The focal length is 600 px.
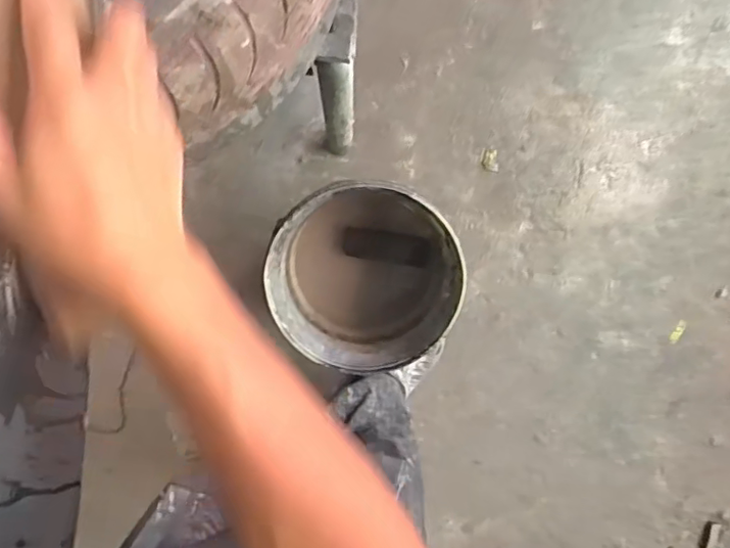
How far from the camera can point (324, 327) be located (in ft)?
3.707

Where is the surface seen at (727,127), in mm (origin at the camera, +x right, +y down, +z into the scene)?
(668, -270, 1109)

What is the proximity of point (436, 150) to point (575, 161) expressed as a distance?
0.881 ft

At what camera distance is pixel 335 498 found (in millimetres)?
290

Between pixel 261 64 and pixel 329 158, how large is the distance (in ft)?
2.792

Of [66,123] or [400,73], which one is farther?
[400,73]

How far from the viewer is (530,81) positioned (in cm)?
116.1

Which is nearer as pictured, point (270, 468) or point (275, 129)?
point (270, 468)

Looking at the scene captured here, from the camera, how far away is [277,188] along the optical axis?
4.141 feet

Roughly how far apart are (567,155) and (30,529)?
1.065 metres

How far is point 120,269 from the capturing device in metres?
0.272

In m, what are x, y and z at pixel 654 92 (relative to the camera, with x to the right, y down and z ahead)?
(0.543, -0.340, 1.128)

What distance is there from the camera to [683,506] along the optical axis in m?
1.271

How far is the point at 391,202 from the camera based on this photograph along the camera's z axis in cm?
114.9

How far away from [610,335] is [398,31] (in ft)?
2.450

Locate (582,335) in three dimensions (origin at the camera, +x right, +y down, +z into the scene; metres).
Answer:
(0.458, 0.130, 1.268)

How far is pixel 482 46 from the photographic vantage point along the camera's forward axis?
1152mm

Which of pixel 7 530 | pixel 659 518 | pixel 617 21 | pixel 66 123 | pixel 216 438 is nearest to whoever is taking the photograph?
pixel 66 123

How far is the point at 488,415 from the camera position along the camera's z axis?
4.444ft

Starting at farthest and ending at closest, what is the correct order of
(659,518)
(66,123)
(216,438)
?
1. (659,518)
2. (216,438)
3. (66,123)

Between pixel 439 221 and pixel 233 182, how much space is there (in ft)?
1.671

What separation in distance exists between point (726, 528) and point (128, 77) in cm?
139.2

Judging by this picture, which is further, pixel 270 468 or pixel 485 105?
pixel 485 105
